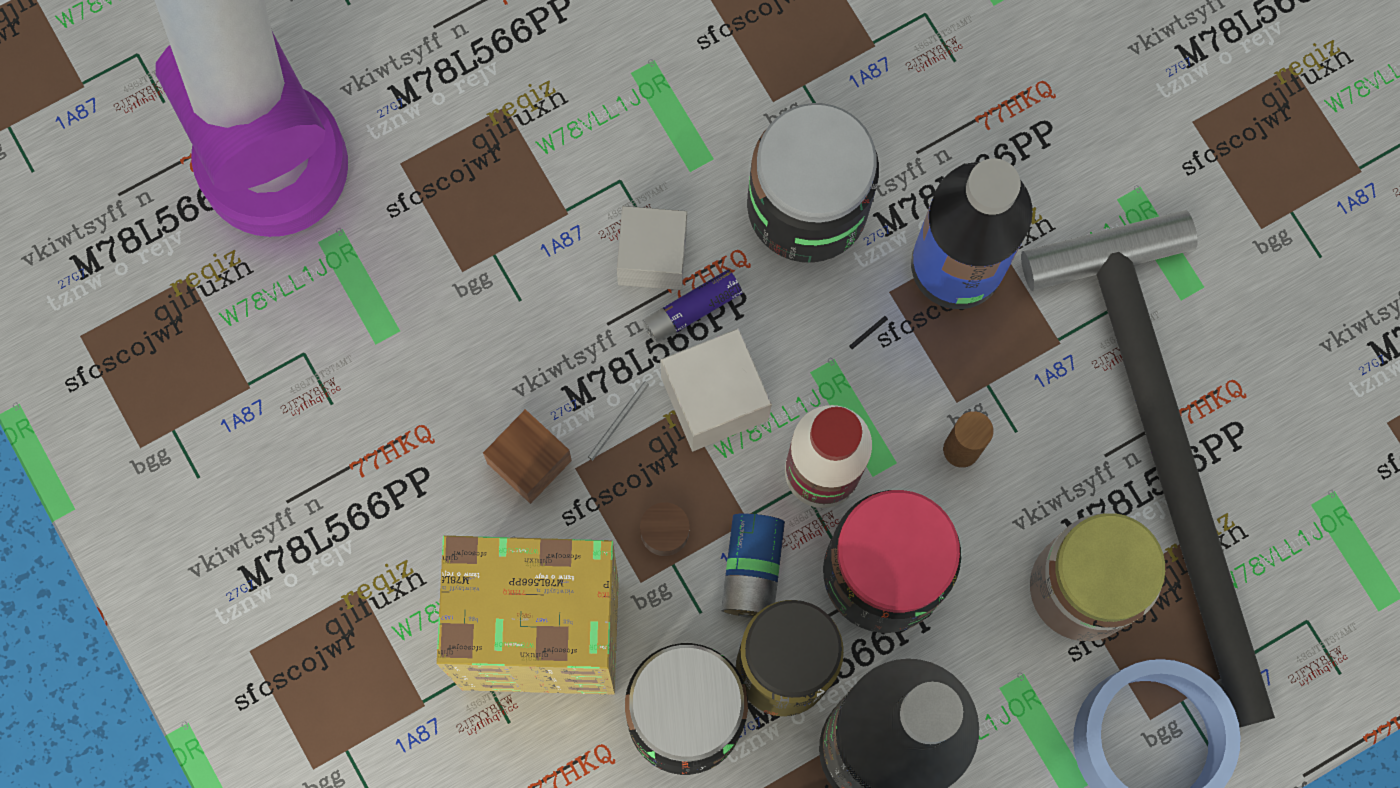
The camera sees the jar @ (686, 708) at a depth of 1.37 m.
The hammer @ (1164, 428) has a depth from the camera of 1.50 m.
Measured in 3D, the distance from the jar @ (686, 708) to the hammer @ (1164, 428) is 0.36 m.
